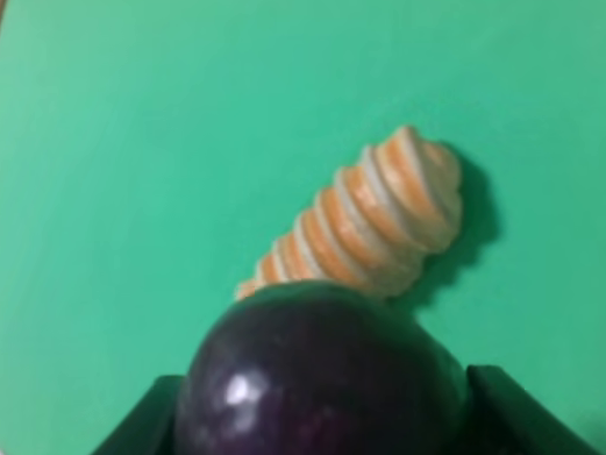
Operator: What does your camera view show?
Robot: A glossy dark purple rounded object sits between black gripper parts in the foreground, with an orange and white spiral-ridged object behind it on a green surface.
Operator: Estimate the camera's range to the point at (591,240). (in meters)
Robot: 0.281
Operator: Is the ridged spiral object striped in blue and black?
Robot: No, its stripes are orange and whitish.
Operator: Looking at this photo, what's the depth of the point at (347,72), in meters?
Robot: 0.385
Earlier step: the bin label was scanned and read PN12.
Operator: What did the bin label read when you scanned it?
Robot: The bin label read PN12.
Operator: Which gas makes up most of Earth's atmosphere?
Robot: Nitrogen makes up most of Earth's atmosphere.
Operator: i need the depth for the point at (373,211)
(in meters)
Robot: 0.303
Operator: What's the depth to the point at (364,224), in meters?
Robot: 0.304
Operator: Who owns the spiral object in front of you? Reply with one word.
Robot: Unknown
